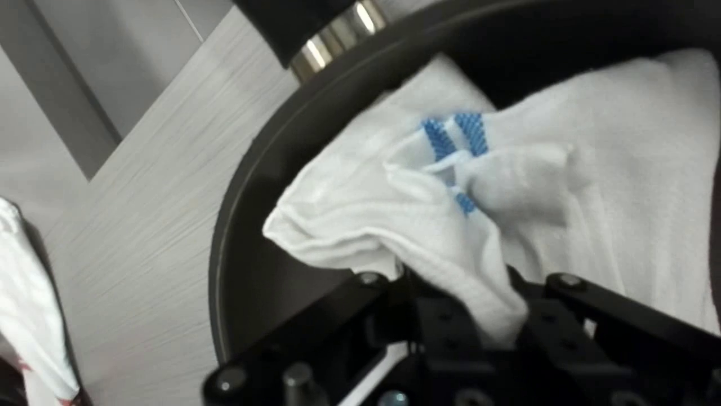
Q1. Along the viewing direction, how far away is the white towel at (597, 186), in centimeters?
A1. 15.4

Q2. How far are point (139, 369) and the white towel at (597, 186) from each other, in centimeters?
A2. 44.1

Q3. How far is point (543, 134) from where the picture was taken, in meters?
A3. 0.154

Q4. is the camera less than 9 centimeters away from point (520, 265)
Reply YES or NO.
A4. NO

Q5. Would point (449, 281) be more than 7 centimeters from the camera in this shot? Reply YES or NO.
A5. YES

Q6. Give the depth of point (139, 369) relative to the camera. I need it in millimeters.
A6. 416

